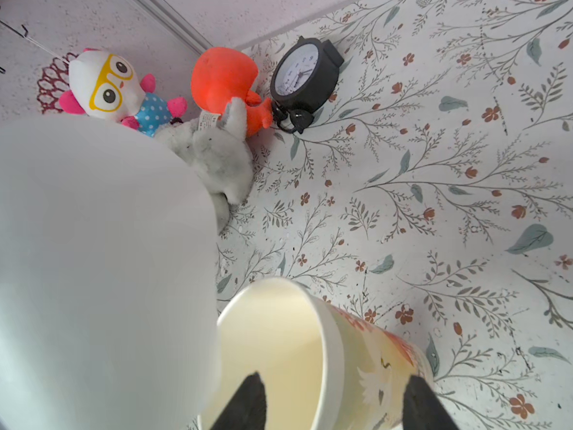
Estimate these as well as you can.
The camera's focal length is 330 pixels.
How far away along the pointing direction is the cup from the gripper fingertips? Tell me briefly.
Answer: 39 mm from the fingertips.
